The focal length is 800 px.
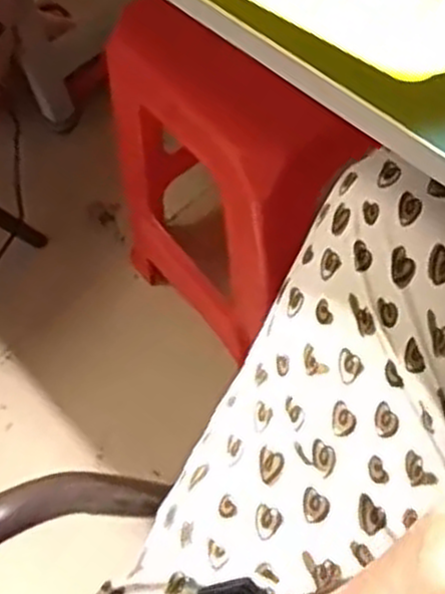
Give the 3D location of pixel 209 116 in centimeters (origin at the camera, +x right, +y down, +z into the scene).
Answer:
(-1.2, -16.9, 73.3)

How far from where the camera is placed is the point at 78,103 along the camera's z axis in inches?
52.55

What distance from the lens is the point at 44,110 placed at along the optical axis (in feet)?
4.357

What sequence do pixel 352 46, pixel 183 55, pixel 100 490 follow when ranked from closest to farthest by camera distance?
pixel 352 46, pixel 100 490, pixel 183 55

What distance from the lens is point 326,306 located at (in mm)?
465

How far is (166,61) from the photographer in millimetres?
768

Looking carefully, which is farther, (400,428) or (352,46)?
(400,428)

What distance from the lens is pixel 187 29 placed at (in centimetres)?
74.4

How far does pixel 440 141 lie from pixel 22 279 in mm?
927

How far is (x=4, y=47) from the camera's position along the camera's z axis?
1.228 meters

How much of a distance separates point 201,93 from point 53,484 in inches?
16.05

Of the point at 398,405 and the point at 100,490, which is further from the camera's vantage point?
the point at 100,490

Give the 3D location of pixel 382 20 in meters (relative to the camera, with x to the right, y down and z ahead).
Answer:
(0.079, -0.136, 0.373)

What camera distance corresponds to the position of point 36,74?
128.3 cm

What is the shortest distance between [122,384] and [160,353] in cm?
6.6

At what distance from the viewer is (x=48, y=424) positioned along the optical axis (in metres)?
1.140

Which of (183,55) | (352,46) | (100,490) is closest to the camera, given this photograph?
(352,46)

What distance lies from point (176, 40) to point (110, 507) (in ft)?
1.456

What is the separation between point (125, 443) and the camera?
3.705 ft

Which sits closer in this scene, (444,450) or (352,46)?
(352,46)

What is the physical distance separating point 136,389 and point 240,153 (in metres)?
0.524

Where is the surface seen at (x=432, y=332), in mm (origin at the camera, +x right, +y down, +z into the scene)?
(116, 18, 441)

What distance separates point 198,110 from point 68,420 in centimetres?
55.2
